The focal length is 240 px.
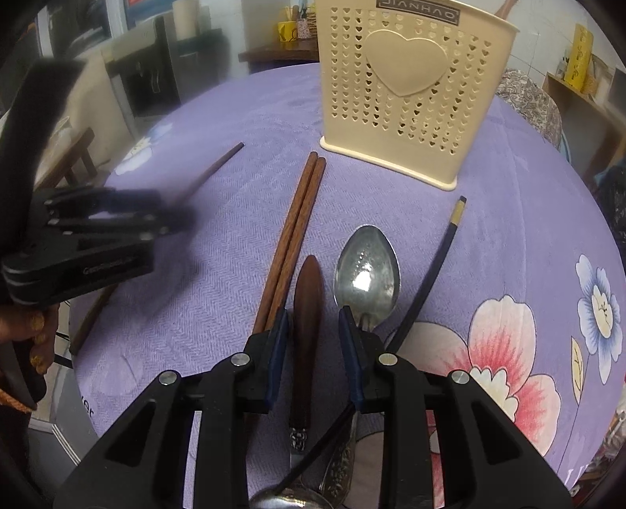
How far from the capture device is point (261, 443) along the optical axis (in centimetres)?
9.3

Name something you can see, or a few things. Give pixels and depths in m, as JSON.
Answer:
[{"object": "metal spoon", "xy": [368, 270], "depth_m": 0.119}, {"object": "black chopstick", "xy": [435, 266], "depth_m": 0.143}]

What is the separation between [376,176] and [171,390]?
0.20m

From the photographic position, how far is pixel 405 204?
0.17 metres

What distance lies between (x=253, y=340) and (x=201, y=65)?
104.5 cm

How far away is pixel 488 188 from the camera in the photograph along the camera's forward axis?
0.617ft

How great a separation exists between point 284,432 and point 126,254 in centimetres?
11.4

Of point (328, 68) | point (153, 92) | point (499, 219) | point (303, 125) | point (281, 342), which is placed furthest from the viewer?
point (153, 92)

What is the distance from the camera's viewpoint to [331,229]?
0.532 feet

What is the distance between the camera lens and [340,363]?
11.6 centimetres

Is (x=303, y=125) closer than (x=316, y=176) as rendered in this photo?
No

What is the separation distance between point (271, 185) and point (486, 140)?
0.953 ft

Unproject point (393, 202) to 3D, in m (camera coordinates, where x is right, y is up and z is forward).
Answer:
(0.061, 0.040, 0.175)

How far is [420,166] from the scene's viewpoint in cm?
18.2

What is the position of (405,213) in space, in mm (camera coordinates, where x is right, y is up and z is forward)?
(69, 31, 170)

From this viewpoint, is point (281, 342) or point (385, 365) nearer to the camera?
point (385, 365)

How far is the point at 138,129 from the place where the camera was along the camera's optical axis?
782mm

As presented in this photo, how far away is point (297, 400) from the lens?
10.2 centimetres
